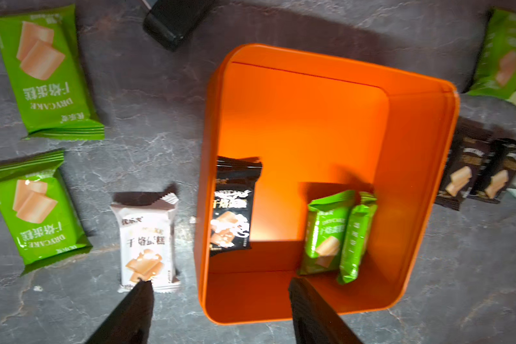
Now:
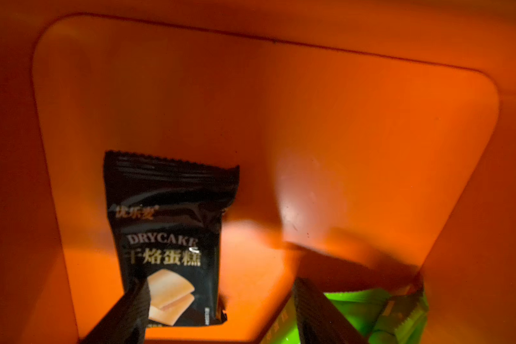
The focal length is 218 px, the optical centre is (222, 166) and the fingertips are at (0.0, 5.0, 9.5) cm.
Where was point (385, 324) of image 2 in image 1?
[356, 209]
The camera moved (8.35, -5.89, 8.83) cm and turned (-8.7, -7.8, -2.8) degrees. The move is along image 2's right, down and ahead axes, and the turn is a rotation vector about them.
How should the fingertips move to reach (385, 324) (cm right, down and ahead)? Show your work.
In image 1: (356, 209)
Lens distortion: small
Without the rotation = (356, 209) rotated by (8.7, 7.8, 2.8) degrees = (396, 186)
Parallax in y = 186 - 324 = -138 px
Pixels from centre = 186 - 166 = 20 px
Depth = (focal length × move down - pixels from centre × move ahead) / parallax = (218 × (-5.89) - 20 × 8.83) / (-138) = (-1284.02 - 176.6) / (-138) = -1460.62 / (-138) = 10.6 cm
Right of the camera ≈ 8.0 cm
Down from the camera ≈ 7.2 cm
Offset = (right, down, depth) - fingertips = (8.0, 7.2, 10.6) - (0.0, 5.0, 9.5) = (8.0, 2.2, 1.1) cm
If I closed now, would that point be between the fingertips? no
